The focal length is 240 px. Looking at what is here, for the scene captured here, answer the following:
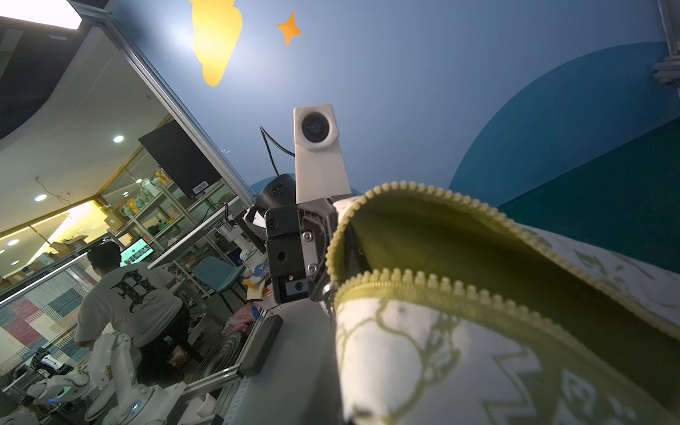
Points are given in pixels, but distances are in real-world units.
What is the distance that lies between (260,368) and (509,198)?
79.4 cm

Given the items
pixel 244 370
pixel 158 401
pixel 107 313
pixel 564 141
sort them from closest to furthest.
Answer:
pixel 244 370 → pixel 564 141 → pixel 158 401 → pixel 107 313

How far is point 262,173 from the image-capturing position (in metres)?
0.733

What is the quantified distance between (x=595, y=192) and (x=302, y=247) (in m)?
0.602

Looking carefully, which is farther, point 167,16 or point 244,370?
point 167,16

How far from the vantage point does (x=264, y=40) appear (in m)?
0.595

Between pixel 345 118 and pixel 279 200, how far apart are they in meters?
0.439

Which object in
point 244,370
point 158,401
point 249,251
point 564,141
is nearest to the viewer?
point 244,370

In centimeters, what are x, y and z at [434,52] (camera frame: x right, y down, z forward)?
(21.5, -31.2, 55.4)

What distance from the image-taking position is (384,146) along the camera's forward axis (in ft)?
2.137

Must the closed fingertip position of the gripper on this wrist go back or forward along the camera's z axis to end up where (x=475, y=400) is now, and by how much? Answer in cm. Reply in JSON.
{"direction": "back", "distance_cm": 4.3}

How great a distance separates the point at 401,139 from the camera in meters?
0.639

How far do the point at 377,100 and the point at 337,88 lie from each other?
107mm

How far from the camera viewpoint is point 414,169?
0.664 m

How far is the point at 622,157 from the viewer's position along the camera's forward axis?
0.489m

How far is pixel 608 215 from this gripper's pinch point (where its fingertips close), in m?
0.564

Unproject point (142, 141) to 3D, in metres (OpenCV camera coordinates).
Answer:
(-0.631, -0.161, 0.754)

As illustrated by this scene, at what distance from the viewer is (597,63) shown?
51.6 centimetres

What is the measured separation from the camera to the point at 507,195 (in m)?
0.624

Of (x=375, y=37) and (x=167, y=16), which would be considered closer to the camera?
(x=375, y=37)

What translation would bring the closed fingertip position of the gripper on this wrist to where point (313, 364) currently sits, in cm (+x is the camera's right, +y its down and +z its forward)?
(-6.6, 32.3, 47.0)

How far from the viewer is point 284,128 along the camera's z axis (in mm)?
672

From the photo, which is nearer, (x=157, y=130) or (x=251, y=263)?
(x=157, y=130)

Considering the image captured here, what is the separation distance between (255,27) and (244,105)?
180 mm

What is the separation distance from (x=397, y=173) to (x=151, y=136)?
2.562 ft

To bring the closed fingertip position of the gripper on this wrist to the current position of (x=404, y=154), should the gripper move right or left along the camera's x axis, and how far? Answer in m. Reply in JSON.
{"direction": "right", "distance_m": 0.172}

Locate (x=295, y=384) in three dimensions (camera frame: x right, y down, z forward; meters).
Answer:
(-0.108, 0.409, 0.551)
